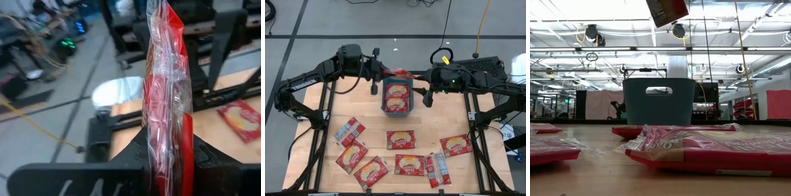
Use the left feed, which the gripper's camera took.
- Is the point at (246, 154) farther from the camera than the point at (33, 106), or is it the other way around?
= point at (33, 106)
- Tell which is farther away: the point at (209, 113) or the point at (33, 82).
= point at (33, 82)
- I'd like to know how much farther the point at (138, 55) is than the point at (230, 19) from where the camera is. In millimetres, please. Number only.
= 780
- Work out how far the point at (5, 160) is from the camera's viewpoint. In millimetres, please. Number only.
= 2333
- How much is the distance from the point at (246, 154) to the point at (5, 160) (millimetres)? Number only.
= 2728
